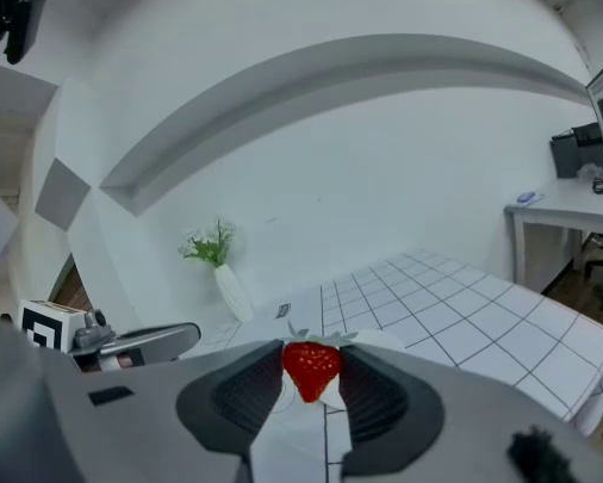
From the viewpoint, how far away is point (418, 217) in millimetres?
567

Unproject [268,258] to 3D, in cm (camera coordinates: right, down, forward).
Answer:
(-11.7, 5.9, 63.5)

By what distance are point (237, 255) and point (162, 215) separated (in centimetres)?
37.2

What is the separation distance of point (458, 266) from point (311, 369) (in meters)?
0.460

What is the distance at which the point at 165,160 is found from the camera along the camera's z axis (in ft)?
1.988

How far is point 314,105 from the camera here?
540mm

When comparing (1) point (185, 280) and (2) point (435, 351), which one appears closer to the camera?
(2) point (435, 351)

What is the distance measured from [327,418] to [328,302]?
0.325 meters

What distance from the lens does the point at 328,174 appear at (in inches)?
22.62

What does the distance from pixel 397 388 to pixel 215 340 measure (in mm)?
629

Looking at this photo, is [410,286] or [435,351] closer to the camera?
[435,351]

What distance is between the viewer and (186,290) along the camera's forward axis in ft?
2.238

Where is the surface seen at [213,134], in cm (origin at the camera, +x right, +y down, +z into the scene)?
(-32.3, -39.4, 57.9)

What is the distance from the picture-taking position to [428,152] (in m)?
0.527

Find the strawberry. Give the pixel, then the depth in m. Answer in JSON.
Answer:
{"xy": [312, 370], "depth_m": 0.095}

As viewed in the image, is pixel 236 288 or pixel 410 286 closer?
pixel 410 286

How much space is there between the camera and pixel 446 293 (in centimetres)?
29.0

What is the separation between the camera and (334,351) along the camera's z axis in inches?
3.84
